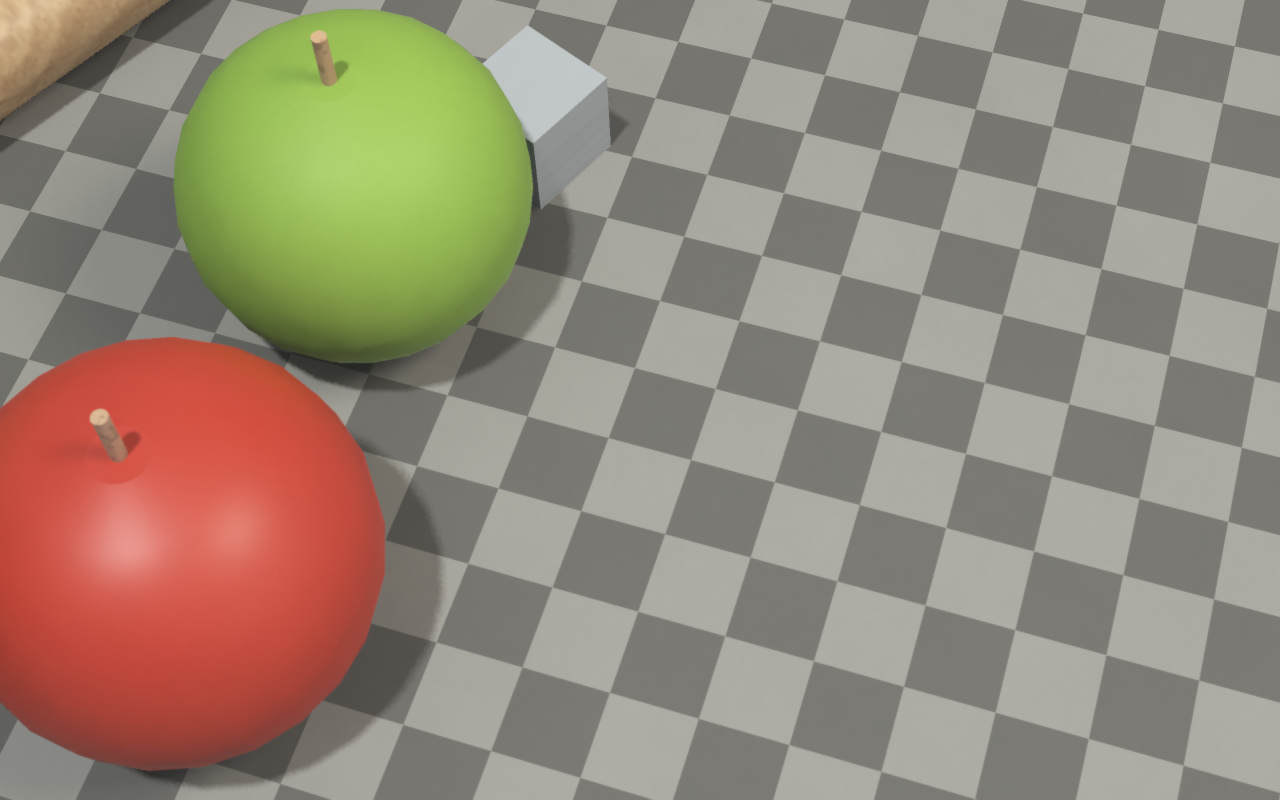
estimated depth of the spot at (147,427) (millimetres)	267
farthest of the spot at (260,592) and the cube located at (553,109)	cube located at (553,109)
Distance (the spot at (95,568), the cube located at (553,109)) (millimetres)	128
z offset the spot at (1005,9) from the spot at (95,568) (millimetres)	122
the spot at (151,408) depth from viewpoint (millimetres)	270
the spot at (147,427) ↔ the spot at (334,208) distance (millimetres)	51
